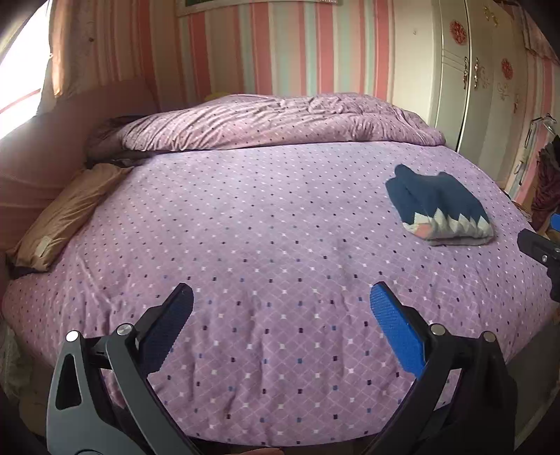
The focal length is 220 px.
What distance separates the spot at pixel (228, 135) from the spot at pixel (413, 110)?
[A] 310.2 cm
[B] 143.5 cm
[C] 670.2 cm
B
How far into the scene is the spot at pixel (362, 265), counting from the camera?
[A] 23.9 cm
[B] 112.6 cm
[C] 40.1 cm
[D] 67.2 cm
C
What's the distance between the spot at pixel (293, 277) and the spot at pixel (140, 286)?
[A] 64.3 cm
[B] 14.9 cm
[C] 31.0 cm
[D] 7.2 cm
C
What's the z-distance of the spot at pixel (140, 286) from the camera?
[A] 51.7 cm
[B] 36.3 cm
B
